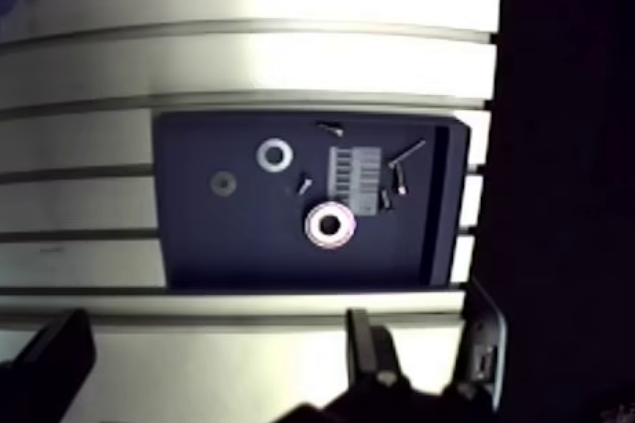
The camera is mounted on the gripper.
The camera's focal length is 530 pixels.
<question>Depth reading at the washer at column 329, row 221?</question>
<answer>About 38 centimetres.</answer>
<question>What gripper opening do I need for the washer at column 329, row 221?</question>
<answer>I'd put it at 4 centimetres.</answer>
